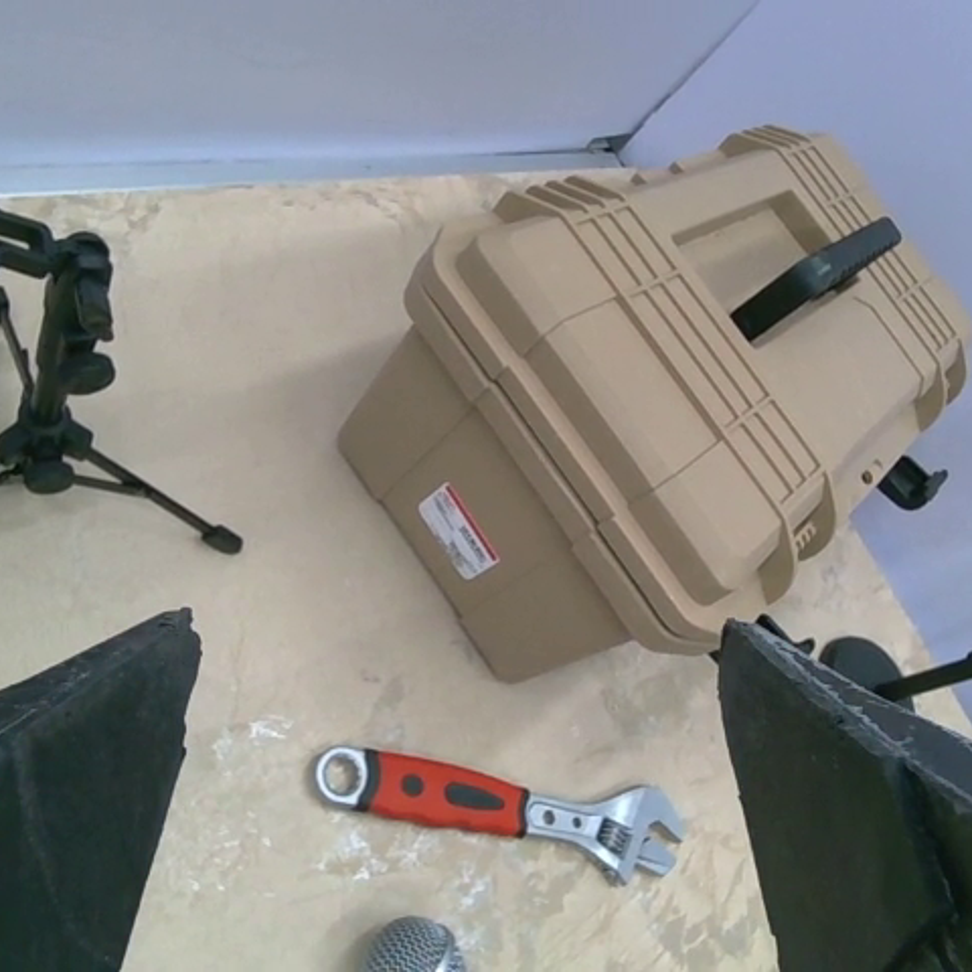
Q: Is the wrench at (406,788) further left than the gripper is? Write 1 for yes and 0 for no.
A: 1
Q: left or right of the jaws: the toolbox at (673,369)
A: right
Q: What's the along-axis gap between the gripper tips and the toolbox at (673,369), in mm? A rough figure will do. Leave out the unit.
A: 254
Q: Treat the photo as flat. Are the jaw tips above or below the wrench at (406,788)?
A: above
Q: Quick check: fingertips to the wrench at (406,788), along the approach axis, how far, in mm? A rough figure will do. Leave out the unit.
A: 122
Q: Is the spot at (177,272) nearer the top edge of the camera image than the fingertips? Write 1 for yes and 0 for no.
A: 1
